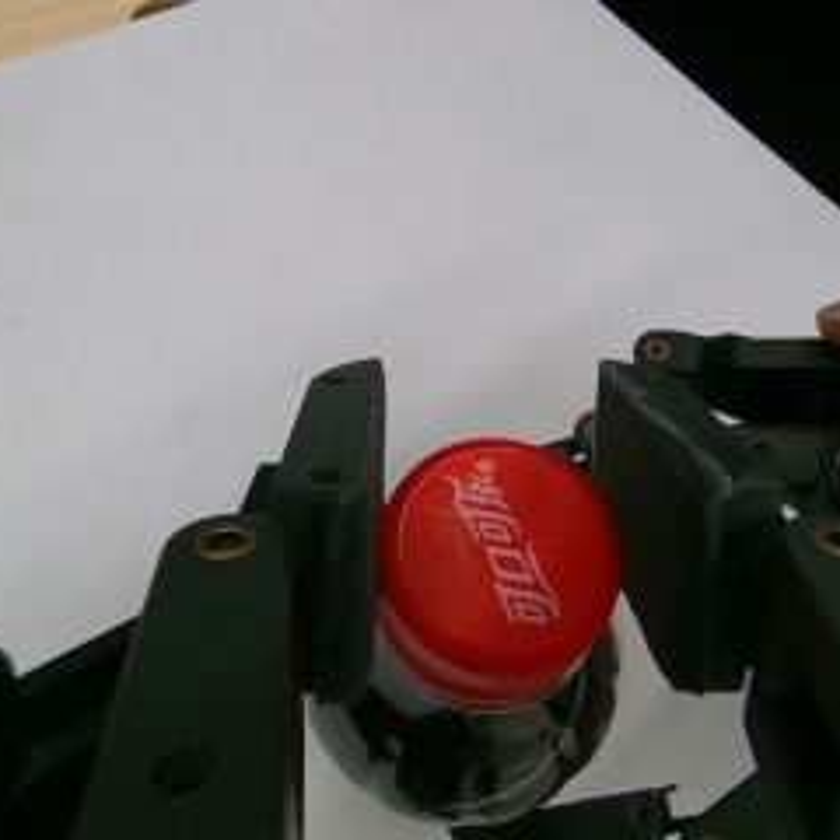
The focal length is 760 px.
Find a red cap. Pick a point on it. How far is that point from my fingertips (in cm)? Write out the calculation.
Where the fingertips would meet: pixel (505, 433), depth ≈ 11.2 cm
Red cap: pixel (502, 572), depth ≈ 9.2 cm
Forward = object depth − fingertip depth = 9.2 − 11.2 = -2.0 cm
Right of the fingertips ≈ -0.2 cm
Down from the fingertips ≈ 1.6 cm
Total distance = √(forward² + right² + down²) = √((-2.0)² + (-0.2)² + 1.6²) = 2.6 cm
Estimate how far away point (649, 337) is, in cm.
17.2
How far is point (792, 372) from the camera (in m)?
0.153
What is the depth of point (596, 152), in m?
0.432
